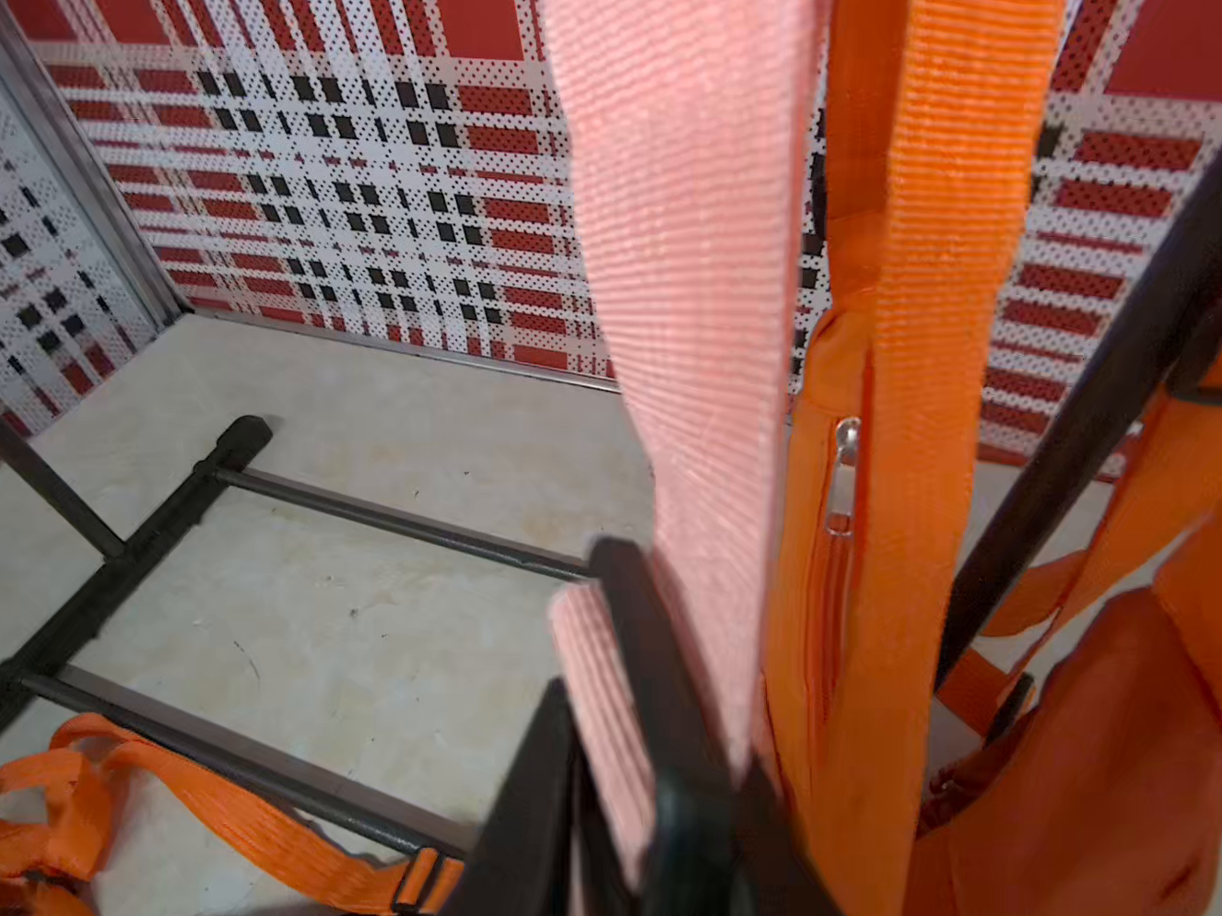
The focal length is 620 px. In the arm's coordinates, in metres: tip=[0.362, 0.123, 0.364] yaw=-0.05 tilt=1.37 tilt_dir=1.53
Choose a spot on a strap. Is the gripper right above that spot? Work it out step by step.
Strap: at (939, 205)
Spot straight below the gripper: (620, 720)
Offset right in the picture ≈ 0.044 m
Offset up in the picture ≈ 0.035 m
Picture right, in the arm's axes = (cos(yaw), sin(yaw)) = (cos(-0.05), sin(-0.05)) = (0.999, -0.050)
Picture up, in the arm's axes = (-sin(yaw), cos(yaw)) = (0.050, 0.999)
Move = offset right * picture right + offset up * picture up = 0.044 * (0.999, -0.050) + 0.035 * (0.050, 0.999) = (0.046, 0.033) m
Goal = tip + move = (0.362, 0.123) + (0.046, 0.033) = (0.408, 0.156) m
Length of the move = sqrt(0.046^2 + 0.033^2) = 0.057 m
Lined up (within 0.02 m)? 0.057 >= 0.02, so no
